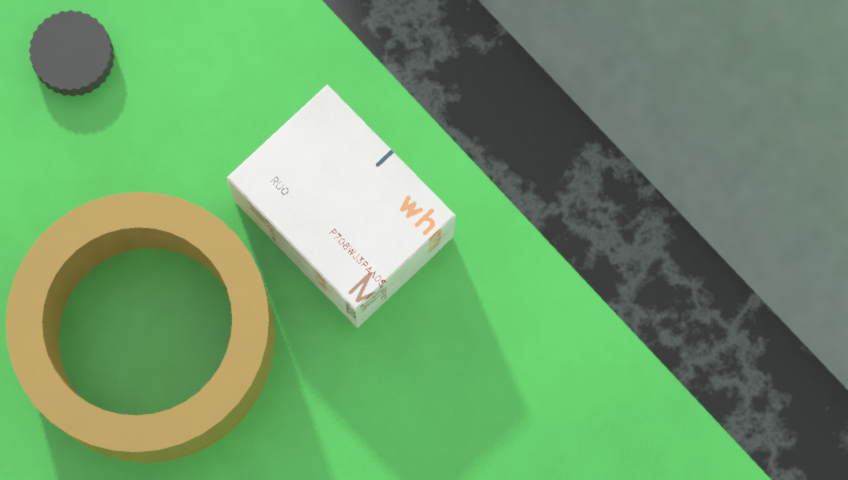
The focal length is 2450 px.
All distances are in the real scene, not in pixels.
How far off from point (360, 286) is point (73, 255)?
117 millimetres

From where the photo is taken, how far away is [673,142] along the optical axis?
1.86 metres

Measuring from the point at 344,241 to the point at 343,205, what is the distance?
15mm

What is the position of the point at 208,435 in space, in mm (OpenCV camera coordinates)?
(-87, 79, 988)

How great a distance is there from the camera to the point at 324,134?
3.255ft

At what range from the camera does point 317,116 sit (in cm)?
99.3

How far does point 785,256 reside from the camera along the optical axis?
6.013ft

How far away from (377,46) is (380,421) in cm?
103.3

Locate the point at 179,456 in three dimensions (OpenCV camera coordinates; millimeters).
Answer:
(-101, 90, 1013)

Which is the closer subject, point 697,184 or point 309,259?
point 309,259

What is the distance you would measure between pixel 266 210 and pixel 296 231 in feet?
0.05

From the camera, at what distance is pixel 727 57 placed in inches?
62.35

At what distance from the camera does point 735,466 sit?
1020 millimetres

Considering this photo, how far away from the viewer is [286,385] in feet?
3.36

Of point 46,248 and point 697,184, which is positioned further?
point 697,184

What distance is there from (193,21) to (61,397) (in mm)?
180

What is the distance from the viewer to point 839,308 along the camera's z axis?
181.5 cm

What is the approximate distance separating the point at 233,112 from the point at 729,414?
1.01 meters

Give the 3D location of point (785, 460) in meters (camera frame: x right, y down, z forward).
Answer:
(0.291, 0.177, 1.971)

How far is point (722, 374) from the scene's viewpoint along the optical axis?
6.504ft
